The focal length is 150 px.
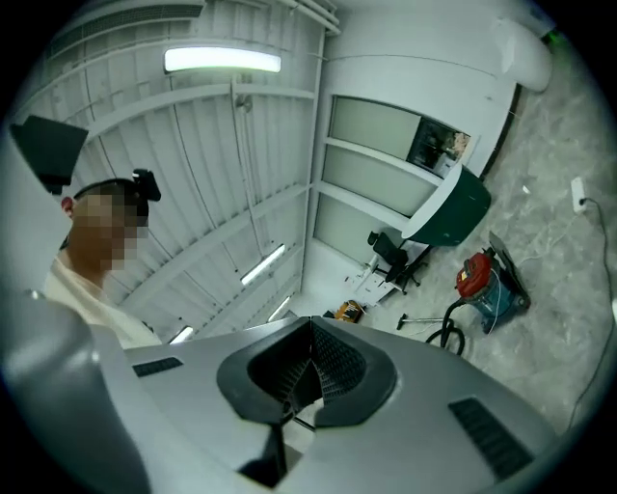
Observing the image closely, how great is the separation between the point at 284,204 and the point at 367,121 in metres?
2.149

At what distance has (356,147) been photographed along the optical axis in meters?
2.115

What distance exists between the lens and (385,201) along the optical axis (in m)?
2.493

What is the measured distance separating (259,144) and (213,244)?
154.5 centimetres

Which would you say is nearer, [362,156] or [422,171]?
[422,171]

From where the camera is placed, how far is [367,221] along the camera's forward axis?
2.952 meters

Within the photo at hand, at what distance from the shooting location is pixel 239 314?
3632 mm

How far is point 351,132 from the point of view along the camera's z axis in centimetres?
208.8

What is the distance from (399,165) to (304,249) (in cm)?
341.4

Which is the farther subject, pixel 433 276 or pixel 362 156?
pixel 362 156

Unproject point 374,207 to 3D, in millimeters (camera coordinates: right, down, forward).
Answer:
(1224, -737, 2546)

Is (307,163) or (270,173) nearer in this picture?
(270,173)

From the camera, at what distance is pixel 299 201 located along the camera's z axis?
328.3cm

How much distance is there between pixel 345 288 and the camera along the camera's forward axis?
180.28 inches

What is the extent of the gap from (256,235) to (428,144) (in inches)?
121.50

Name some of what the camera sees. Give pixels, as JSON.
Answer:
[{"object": "vacuum cleaner", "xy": [490, 286]}]

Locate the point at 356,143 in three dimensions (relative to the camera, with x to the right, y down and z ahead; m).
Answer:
(0.820, -1.813, 2.162)

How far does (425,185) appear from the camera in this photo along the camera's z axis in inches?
73.37
